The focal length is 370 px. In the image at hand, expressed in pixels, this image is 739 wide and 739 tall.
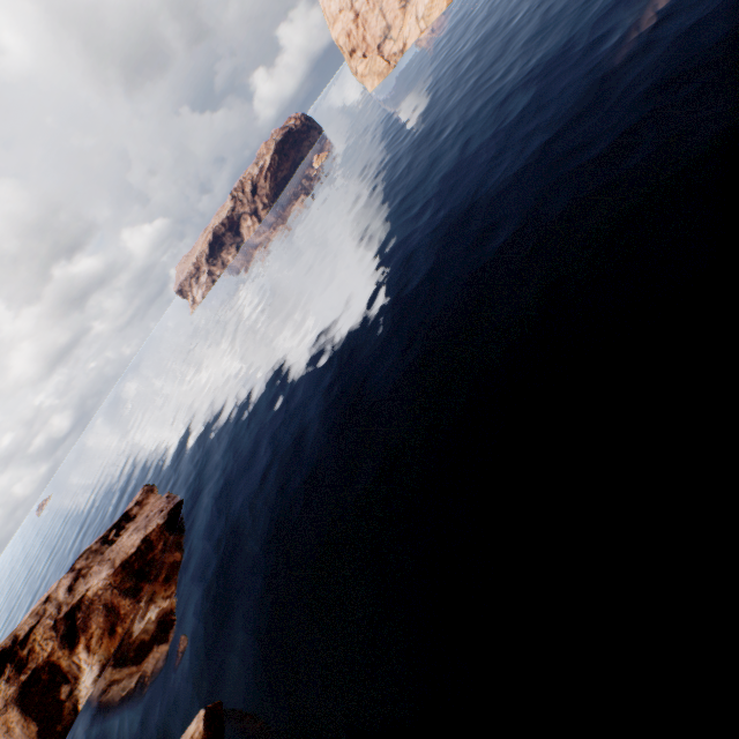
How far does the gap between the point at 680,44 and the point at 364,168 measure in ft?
175

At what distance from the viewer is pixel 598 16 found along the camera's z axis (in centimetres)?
3353

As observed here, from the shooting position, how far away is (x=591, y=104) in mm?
27453

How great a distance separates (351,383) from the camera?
1261 inches

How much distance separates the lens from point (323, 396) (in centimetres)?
3444

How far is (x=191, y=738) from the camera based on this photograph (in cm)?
1986

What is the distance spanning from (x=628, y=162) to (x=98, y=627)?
6260 centimetres

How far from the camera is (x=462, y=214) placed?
109ft

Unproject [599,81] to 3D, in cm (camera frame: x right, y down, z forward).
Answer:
(1758, -2199, 2820)

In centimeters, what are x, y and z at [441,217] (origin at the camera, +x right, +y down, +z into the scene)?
(697, -1467, 3569)

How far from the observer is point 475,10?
69562mm

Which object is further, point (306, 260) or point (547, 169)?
point (306, 260)

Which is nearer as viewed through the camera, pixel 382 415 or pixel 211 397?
pixel 382 415

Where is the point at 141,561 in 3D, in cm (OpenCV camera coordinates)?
(-2623, 2211, 4250)

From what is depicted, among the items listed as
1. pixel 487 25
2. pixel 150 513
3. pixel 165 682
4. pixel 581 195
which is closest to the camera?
pixel 581 195

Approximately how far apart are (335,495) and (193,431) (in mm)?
45631

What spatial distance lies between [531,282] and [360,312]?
62.3 ft

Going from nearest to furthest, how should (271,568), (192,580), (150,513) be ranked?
(271,568) → (192,580) → (150,513)

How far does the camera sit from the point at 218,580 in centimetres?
3139

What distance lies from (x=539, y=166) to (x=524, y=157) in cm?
300

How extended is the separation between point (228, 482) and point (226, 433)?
9.99m

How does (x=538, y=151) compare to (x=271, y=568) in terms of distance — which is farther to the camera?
(x=538, y=151)

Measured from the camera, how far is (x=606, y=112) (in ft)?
84.3
